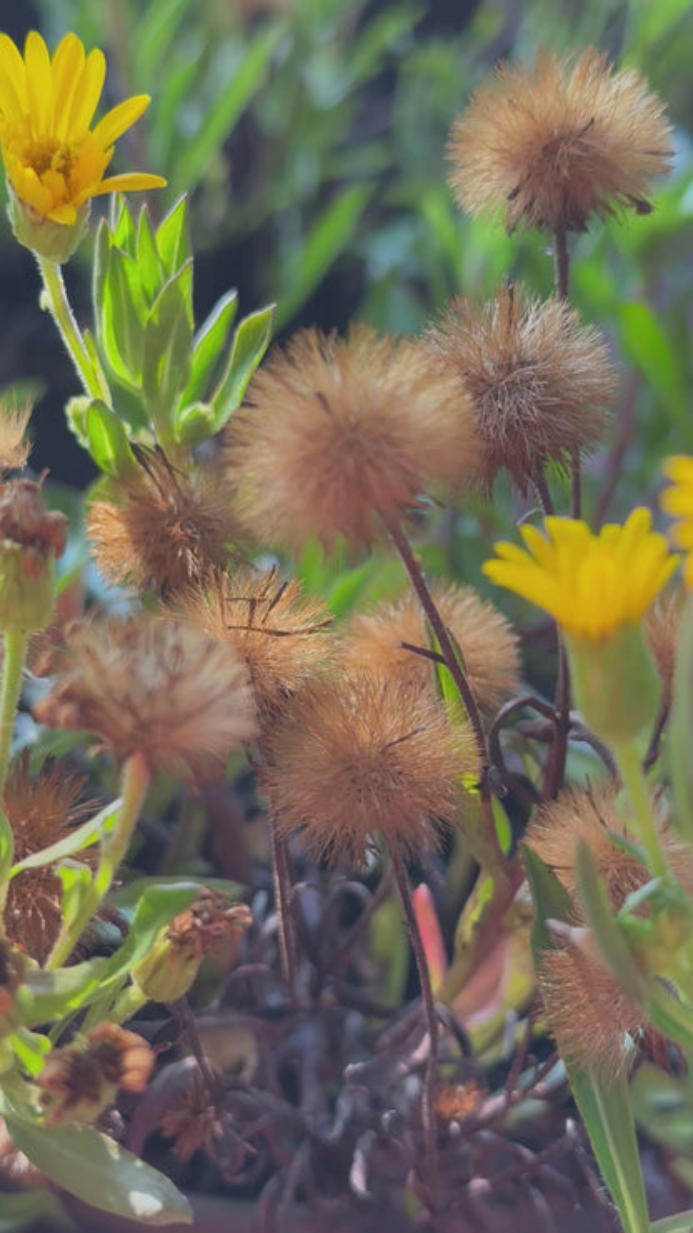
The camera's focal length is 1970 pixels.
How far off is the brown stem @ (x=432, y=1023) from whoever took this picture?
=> Depth: 24.2 cm.
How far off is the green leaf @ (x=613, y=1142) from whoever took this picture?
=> Depth: 23.6 cm.
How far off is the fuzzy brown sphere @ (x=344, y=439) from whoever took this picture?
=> Depth: 20.9 cm.
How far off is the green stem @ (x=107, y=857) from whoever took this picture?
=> Depth: 21.0 cm.
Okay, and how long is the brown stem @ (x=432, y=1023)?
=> close to 4.6 cm
